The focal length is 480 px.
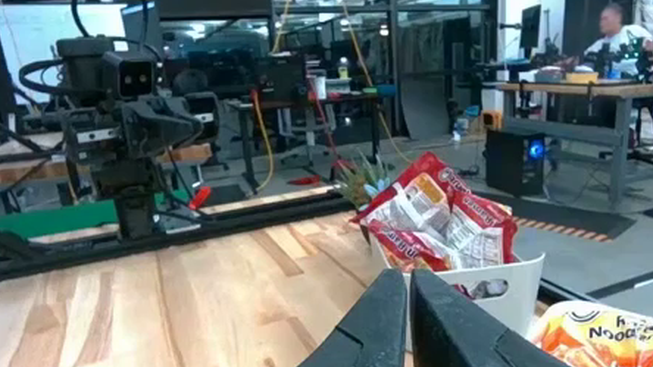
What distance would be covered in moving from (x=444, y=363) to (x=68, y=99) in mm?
621

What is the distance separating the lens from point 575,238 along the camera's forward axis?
8.334 ft

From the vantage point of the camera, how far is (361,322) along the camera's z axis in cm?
7.7

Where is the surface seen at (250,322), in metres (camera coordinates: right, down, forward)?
(-0.076, 0.142, 0.490)

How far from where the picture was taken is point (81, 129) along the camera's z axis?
51.5 centimetres

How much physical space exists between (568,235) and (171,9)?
3.440m

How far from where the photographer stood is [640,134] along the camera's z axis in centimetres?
318.9

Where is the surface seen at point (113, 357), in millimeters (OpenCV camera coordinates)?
(-195, 161, 450)

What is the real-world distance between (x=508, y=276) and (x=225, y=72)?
3.792 metres

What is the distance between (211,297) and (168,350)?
108mm

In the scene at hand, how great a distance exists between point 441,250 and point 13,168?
1516mm

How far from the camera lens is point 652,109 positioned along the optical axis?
306.9cm

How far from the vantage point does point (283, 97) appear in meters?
3.688

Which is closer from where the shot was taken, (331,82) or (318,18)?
(331,82)

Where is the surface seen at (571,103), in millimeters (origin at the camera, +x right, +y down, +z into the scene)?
(1660, -545, 3159)

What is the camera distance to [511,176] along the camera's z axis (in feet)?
11.071

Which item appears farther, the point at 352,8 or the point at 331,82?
the point at 352,8

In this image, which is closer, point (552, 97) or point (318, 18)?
point (552, 97)

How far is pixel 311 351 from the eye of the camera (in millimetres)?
427

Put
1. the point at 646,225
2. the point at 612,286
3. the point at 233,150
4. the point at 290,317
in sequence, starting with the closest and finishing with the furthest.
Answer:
the point at 290,317 → the point at 612,286 → the point at 646,225 → the point at 233,150

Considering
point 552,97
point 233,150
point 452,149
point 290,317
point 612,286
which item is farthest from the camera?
point 452,149

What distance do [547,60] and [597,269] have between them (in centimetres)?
171.6

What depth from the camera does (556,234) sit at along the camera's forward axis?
2615 mm
